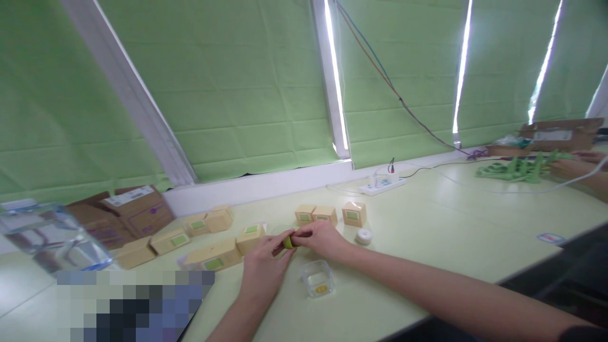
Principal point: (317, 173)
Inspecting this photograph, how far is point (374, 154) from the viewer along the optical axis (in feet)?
2.615

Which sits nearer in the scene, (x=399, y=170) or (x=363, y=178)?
(x=399, y=170)

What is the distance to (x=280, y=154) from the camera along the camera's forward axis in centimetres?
80.9

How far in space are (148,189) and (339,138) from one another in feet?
2.815

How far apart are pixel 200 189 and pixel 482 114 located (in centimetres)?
164.4

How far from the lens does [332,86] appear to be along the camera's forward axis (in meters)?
0.733

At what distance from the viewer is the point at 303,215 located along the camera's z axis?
42.9cm

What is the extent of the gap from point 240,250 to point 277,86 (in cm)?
82.8

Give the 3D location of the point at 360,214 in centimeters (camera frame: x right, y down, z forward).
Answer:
(11.0, 14.0, 39.7)

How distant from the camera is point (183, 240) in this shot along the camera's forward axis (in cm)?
45.1

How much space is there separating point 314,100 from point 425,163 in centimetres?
73.1

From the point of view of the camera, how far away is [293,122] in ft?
2.527

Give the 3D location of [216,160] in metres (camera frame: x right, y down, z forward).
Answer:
(-0.504, -0.081, 0.775)

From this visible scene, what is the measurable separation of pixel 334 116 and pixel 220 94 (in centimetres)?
51.7

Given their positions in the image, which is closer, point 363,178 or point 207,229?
point 207,229

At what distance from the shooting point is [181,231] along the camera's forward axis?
44.8 cm

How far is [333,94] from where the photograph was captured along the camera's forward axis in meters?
0.755

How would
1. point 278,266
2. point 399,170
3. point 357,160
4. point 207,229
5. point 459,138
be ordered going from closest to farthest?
point 278,266
point 207,229
point 399,170
point 357,160
point 459,138

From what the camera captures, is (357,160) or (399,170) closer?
(399,170)

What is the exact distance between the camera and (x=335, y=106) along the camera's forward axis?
77.5 centimetres

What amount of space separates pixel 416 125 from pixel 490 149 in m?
0.604

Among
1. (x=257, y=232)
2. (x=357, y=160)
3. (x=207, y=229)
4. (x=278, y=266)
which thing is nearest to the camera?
(x=278, y=266)

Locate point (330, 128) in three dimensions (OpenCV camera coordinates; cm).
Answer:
(7.0, -31.1, 82.0)
